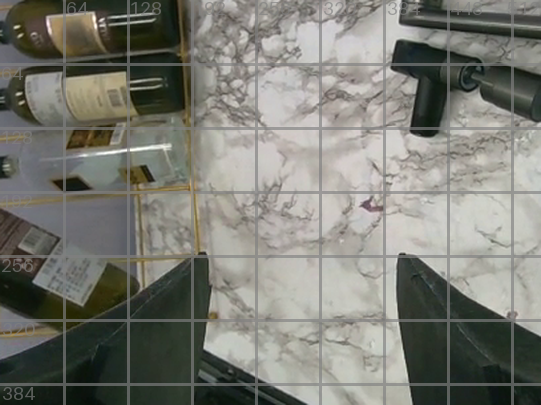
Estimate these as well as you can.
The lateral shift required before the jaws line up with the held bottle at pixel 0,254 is 25.1cm left.
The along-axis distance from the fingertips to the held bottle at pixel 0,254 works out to 15.3cm.
